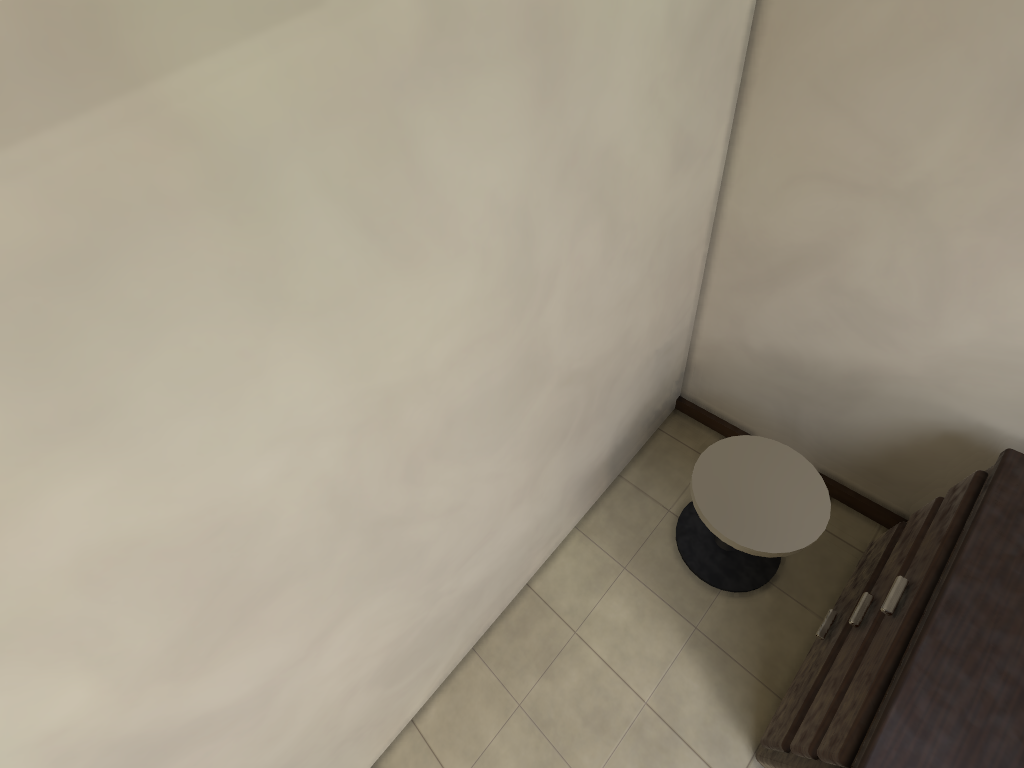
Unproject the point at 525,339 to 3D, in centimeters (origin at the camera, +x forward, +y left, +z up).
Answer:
(108.3, -3.3, 11.0)

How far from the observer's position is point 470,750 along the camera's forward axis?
1759mm

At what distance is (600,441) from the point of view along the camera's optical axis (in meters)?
1.855

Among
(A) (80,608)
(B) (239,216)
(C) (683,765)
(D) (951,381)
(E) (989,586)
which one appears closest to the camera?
(B) (239,216)

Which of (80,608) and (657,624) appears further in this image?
(657,624)

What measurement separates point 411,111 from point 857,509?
2388 millimetres

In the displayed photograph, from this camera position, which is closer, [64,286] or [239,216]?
[64,286]

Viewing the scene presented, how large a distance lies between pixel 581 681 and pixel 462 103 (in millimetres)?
2056

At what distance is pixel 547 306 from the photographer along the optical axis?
1.081 m

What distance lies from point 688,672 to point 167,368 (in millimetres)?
2050

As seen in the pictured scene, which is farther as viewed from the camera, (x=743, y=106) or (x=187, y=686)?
(x=743, y=106)

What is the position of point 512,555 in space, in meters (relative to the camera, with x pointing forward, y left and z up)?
(1.766, -0.002, -0.690)

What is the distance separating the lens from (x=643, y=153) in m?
1.056

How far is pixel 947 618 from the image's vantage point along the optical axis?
40.70 inches

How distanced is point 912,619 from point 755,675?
2.749 feet

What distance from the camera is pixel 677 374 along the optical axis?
7.194 feet

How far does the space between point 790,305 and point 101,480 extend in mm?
1875

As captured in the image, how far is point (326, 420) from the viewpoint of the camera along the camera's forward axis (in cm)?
76.6

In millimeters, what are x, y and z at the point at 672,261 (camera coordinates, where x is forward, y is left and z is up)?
(1483, -542, 414)

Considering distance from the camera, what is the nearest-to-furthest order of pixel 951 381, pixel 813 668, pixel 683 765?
1. pixel 951 381
2. pixel 813 668
3. pixel 683 765

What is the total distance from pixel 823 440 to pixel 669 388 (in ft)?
2.212

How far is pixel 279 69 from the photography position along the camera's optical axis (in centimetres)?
48.4

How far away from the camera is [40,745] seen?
2.223ft
